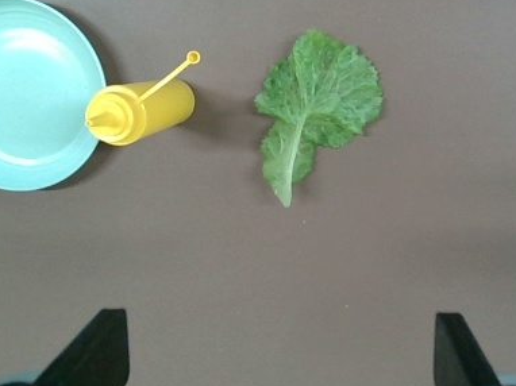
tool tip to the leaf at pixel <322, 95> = 37.2 cm
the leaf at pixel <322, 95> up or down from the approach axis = up
